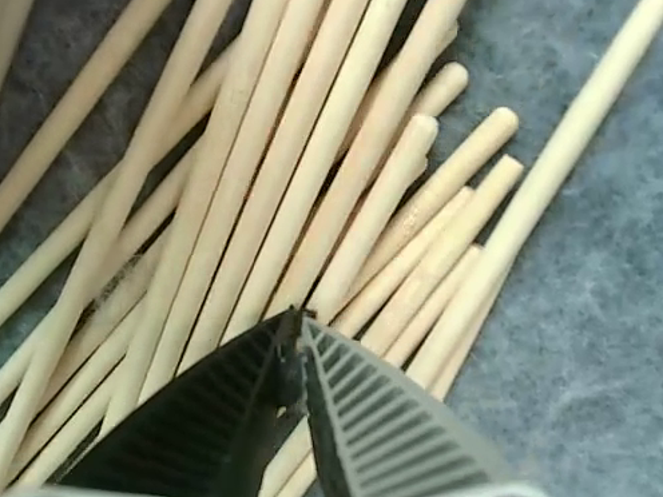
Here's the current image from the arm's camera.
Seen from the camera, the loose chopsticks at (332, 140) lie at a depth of 11.2 cm.
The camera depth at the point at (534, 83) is 10.9 cm.
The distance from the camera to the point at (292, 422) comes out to 13.6 cm.
